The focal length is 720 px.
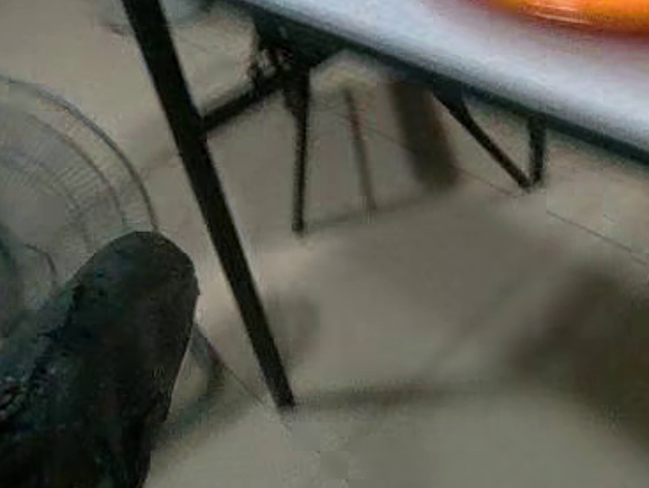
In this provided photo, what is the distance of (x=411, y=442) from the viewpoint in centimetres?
90.3

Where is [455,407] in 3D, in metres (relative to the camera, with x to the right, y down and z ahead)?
(0.167, 0.205, 0.915)

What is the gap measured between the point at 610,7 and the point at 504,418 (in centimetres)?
73.3

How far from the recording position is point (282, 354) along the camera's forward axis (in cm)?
103.3

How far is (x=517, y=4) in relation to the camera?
0.246 m

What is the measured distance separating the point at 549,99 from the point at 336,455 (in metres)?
0.759

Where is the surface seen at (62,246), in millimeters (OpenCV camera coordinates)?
(-309, 2, 887)

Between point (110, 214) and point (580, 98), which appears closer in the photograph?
point (580, 98)

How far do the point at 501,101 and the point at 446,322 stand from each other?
77.2 centimetres

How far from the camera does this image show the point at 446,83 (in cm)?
26.2

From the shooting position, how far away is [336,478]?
90.2cm

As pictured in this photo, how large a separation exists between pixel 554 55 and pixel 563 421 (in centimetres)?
72.4

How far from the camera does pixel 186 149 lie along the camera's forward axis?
708 mm

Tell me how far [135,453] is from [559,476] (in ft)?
2.784

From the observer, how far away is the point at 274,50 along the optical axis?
2.433 ft

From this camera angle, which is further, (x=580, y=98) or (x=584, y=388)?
(x=584, y=388)

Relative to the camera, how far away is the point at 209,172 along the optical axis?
729mm

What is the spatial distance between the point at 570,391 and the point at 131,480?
2.902 ft

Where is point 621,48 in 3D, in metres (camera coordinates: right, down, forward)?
(0.100, -0.065, 0.231)

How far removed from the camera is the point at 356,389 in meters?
0.965
